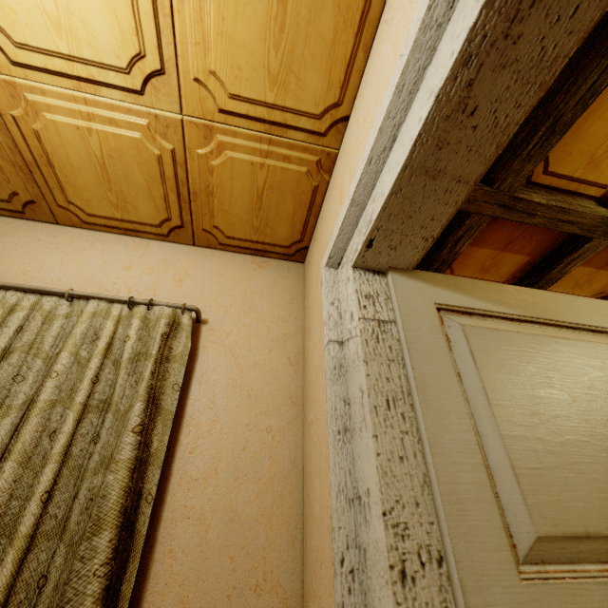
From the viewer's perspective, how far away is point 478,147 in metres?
0.74

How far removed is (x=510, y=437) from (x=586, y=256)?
1.90 meters

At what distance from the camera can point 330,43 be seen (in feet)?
3.97

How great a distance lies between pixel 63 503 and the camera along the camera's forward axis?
1.11 metres

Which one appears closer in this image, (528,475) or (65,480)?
(528,475)

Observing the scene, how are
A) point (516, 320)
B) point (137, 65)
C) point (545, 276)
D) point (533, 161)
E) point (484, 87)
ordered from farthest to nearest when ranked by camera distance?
point (545, 276), point (533, 161), point (137, 65), point (516, 320), point (484, 87)

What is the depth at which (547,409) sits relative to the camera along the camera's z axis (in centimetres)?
86

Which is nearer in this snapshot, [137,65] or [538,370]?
[538,370]

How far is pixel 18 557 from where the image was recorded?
0.99m

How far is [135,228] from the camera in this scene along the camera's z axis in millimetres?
1961

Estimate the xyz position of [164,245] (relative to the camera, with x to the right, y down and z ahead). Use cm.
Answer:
(-93, -39, 203)

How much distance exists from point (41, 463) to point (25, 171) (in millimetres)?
1501

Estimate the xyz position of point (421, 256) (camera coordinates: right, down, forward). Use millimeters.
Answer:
(402, -161, 1042)

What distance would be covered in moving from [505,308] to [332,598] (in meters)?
1.07

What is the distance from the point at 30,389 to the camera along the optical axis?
1.33m

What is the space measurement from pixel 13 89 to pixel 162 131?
62 centimetres

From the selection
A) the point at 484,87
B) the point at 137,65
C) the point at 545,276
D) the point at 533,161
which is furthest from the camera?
the point at 545,276

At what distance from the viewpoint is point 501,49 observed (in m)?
0.59

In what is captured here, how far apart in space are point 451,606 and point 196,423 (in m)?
1.17

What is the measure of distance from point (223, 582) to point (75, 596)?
474mm

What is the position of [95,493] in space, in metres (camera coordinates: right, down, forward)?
(-0.75, 0.68, 1.09)

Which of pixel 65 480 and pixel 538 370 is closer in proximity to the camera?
pixel 538 370

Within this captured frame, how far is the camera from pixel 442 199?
0.86m
